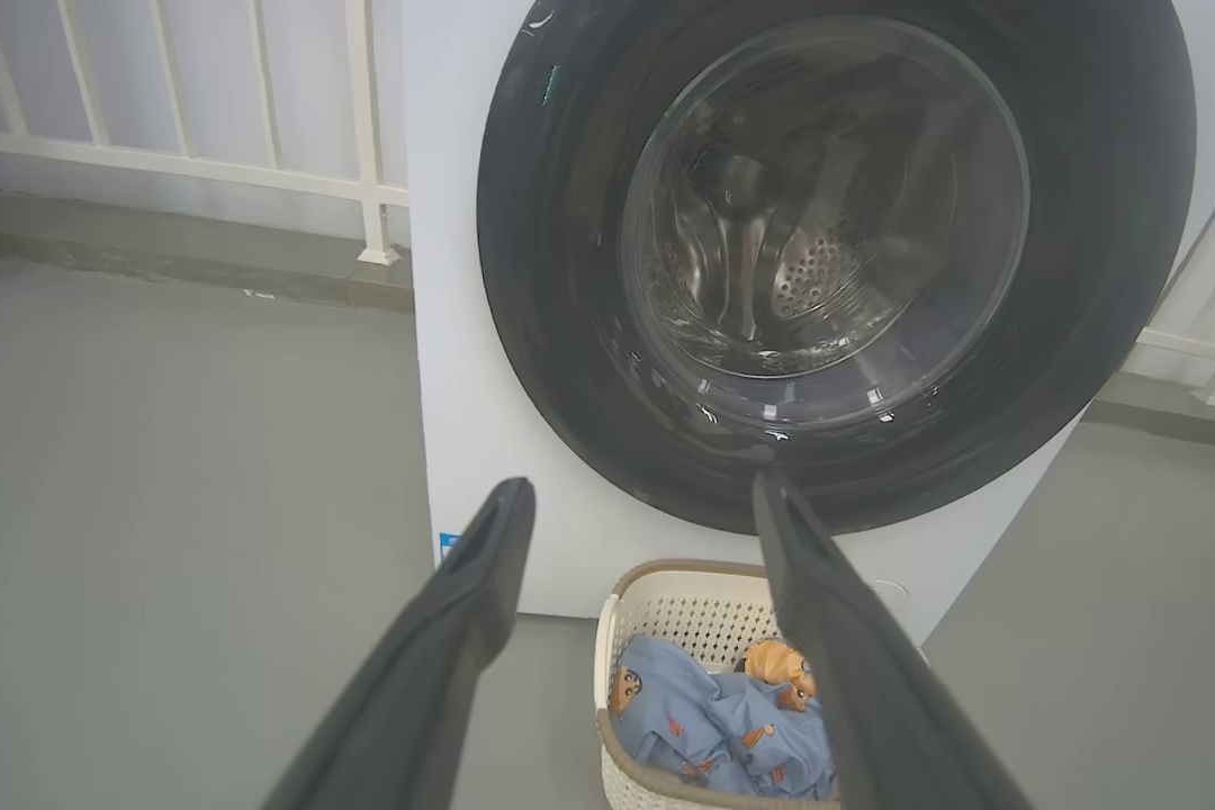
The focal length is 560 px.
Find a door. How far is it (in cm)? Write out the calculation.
Location: (548, 280)
Edges: (482, 266), (1168, 266)
Span in the image = 1168 - 482 = 686 px
Actual span ≈ 46.0 cm
Depth = focal length × actual span / span in the image = 560 × 46.0 / 686 = 37.6 cm
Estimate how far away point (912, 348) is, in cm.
47.1
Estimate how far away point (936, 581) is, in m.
0.60
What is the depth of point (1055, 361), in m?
0.41
